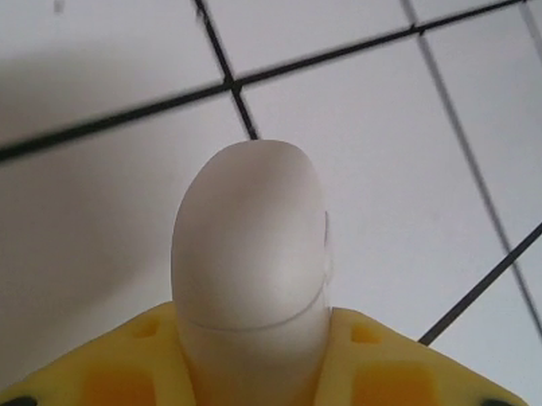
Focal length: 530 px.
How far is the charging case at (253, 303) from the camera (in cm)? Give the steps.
Actual span ≈ 2.1 cm
Edges: (174, 303), (328, 303)
Span in pixels = 328 − 174 = 154 px
Distance from the camera = focal length × actual span ÷ span in pixels = 530 × 2.1 ÷ 154 = 7.2 cm
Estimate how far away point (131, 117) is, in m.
0.136
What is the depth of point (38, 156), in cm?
12.1
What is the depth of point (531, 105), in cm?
25.5
